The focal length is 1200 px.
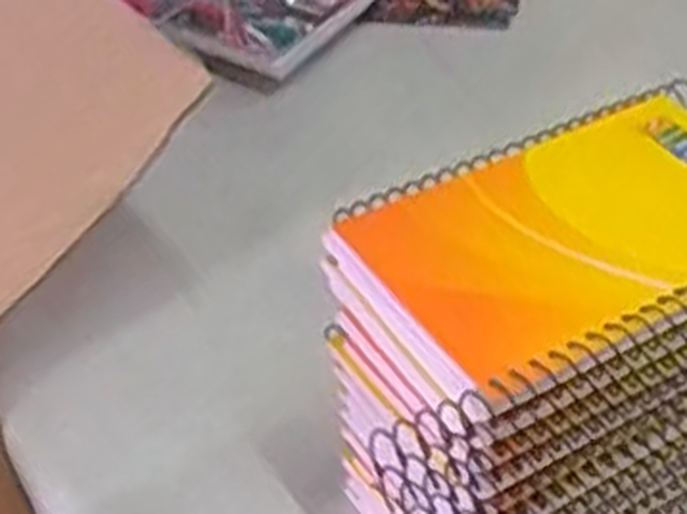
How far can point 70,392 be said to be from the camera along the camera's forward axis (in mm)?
486

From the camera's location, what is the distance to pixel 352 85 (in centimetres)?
61.5

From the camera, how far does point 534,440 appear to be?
0.327 meters

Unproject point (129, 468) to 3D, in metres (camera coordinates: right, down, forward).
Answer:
(-0.081, 0.080, 0.457)

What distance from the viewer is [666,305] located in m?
0.327

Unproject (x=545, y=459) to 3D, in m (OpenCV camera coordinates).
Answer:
(0.057, 0.057, 0.334)

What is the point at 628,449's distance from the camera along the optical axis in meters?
0.357

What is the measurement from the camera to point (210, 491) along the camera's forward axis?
453 millimetres

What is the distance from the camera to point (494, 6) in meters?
0.655

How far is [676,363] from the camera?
344 millimetres

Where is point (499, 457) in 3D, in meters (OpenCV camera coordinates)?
(0.043, 0.055, 0.324)

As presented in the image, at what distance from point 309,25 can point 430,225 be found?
0.958 feet

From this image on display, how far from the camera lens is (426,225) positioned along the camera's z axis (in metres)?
0.363
